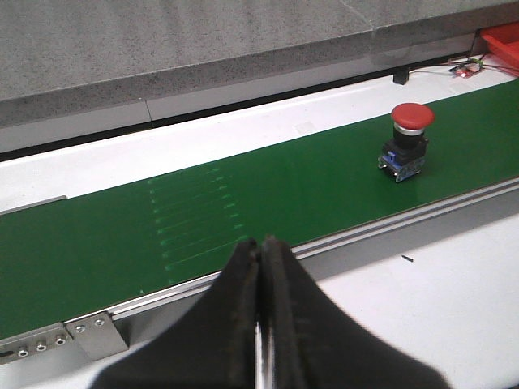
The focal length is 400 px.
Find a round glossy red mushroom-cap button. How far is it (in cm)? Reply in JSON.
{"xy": [409, 115], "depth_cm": 37.6}
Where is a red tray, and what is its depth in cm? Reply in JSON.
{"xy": [501, 38], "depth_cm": 72.0}
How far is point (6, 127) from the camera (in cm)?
56.6
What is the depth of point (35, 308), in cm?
33.6
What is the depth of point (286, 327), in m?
0.075
